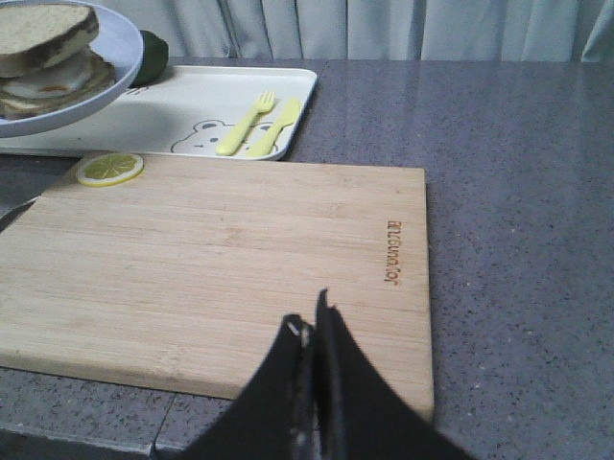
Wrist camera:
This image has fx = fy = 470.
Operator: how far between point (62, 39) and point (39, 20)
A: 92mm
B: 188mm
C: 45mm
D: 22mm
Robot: C
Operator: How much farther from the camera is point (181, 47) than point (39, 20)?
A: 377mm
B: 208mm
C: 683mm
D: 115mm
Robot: A
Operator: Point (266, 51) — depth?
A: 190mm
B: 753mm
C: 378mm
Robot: B
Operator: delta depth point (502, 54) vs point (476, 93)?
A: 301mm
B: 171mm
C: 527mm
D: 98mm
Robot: D
